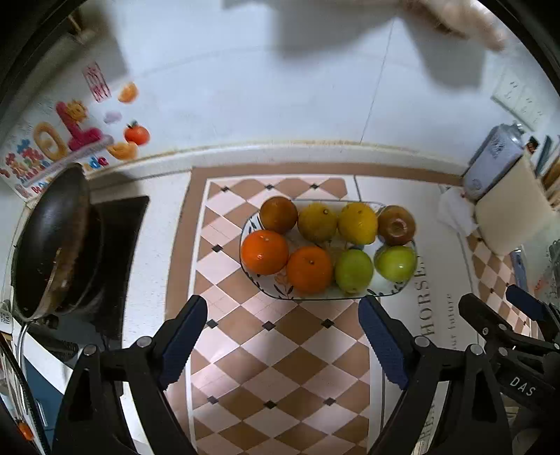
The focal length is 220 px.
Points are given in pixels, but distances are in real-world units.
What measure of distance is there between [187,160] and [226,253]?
8.59 inches

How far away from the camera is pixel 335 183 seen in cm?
39.0

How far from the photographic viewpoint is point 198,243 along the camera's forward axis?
34.0 centimetres

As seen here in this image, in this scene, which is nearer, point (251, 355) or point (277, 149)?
point (251, 355)

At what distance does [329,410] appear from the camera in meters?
0.22

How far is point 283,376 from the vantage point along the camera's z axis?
9.90 inches

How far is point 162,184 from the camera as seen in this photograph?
40.1cm

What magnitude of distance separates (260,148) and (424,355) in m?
0.40

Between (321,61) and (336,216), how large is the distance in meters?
0.24

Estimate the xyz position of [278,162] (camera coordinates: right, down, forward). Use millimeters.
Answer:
(-5, -149, 412)

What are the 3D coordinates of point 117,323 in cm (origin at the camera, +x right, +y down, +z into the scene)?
(-28.7, 15.1, 27.1)

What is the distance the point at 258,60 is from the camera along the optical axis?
22.8cm

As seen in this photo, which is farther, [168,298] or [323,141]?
[323,141]

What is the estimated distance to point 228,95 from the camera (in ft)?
0.92

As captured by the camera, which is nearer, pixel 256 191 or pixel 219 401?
pixel 219 401

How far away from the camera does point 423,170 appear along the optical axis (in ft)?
1.35

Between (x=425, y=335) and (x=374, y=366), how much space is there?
0.332 feet

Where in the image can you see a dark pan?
(53, 238)
